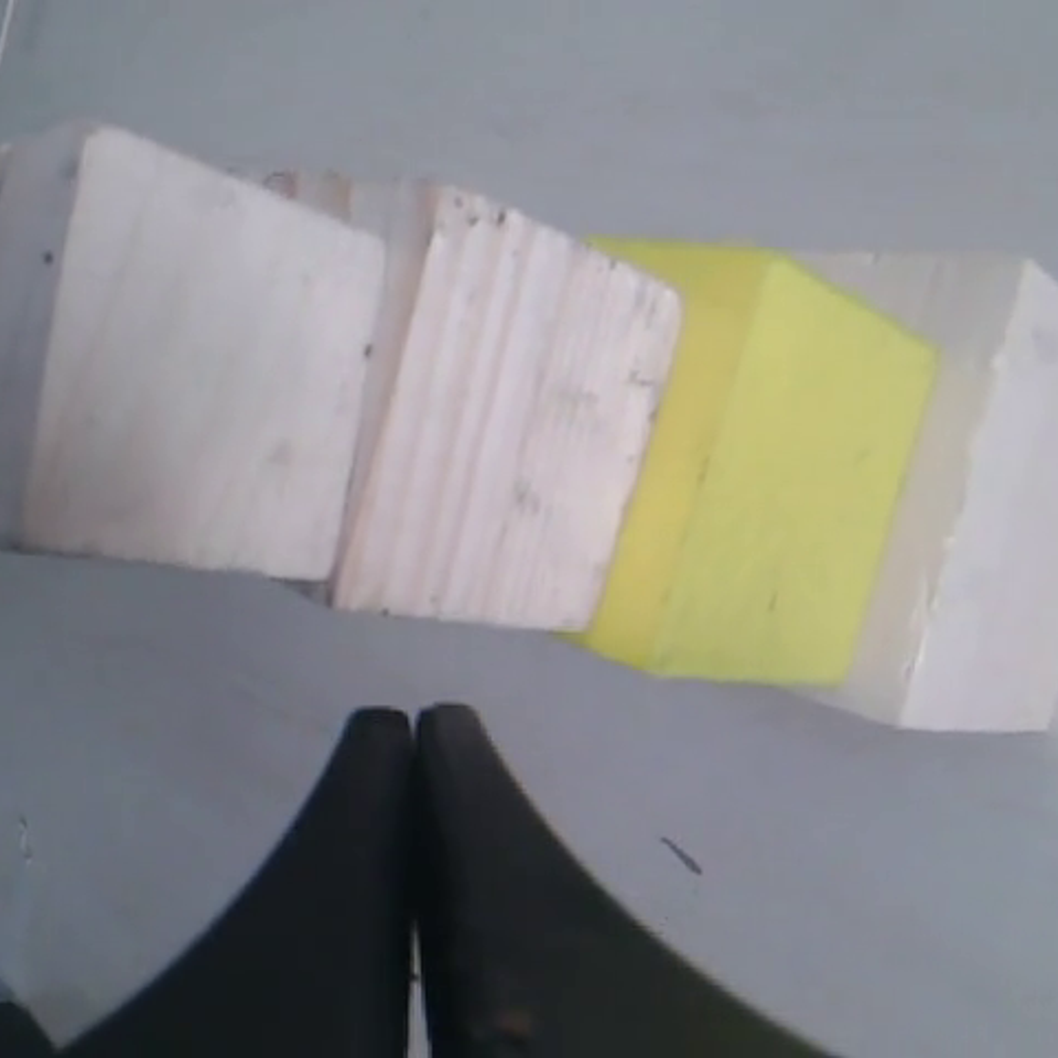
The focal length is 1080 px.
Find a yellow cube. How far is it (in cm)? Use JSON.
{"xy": [759, 519], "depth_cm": 16.2}
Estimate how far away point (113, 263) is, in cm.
10.1
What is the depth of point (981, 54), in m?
0.266
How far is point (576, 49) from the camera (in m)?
0.360
